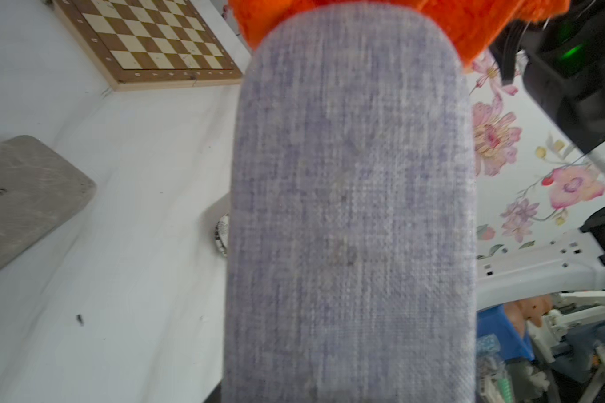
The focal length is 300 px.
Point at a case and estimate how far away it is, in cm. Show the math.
Location: (351, 230)
Edge pixels: (229, 244), (474, 247)
Span in pixels = √((474 − 229)² + (247 − 244)²) = 245 px
Real span ≈ 5.8 cm
Distance from the camera = focal length × real span / span in pixels = 300 × 5.8 / 245 = 7.1 cm
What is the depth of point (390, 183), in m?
0.068
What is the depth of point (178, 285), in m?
0.316
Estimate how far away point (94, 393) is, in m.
0.232
